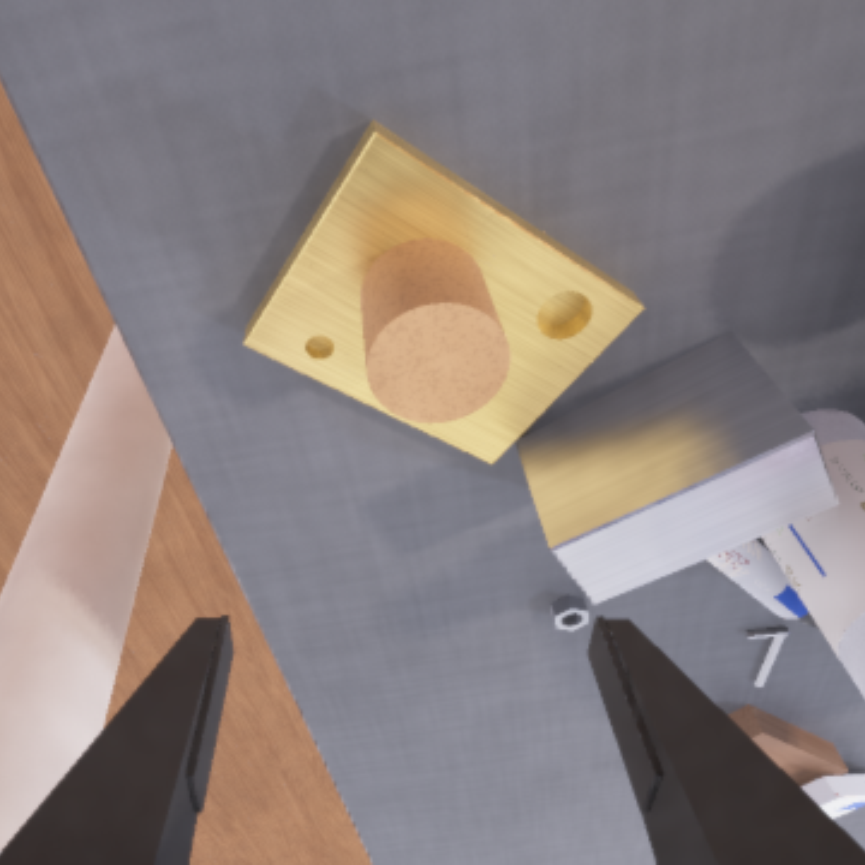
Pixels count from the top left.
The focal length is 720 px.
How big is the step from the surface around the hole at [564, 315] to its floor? Approx. 0.7 cm.
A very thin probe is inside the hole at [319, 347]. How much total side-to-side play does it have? Approx. 0.8 cm.
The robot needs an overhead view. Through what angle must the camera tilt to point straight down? Approx. 40 deg.
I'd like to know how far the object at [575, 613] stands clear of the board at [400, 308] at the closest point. Approx. 8.7 cm.
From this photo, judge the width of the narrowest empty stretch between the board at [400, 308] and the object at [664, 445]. Approx. 0.6 cm.
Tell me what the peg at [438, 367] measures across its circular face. Approx. 3.2 cm.
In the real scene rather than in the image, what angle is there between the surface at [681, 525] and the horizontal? Approx. 0 deg.
